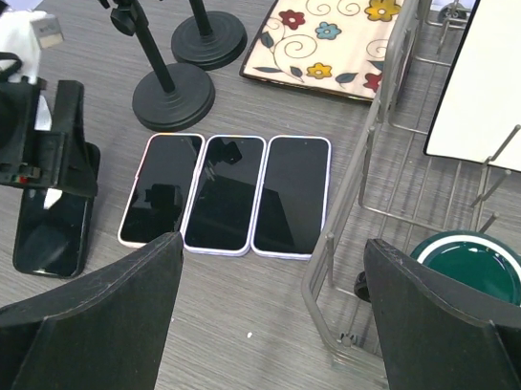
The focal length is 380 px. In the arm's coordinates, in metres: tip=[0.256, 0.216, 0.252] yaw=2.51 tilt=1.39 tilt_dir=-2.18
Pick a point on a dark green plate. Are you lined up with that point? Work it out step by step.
Dark green plate: at (471, 258)
Going straight down, the gripper lands at: (307, 341)
Error right in the picture ≈ 0.119 m
Error up in the picture ≈ 0.031 m
Picture right, in the arm's axes = (cos(yaw), sin(yaw)) = (cos(2.51), sin(2.51)) = (-0.807, 0.590)
Picture up, in the arm's axes = (-sin(yaw), cos(yaw)) = (-0.590, -0.807)
Move = error right × picture right + error up × picture up = 0.119 × (-0.807, 0.590) + 0.031 × (-0.590, -0.807) = (-0.114, 0.045) m
New position = tip + move = (0.256, 0.216) + (-0.114, 0.045) = (0.142, 0.261) m
Length of the move = √((-0.114)² + 0.045²) = 0.123 m
Lined up (within 0.02 m)? 0.123 ≥ 0.02, so no
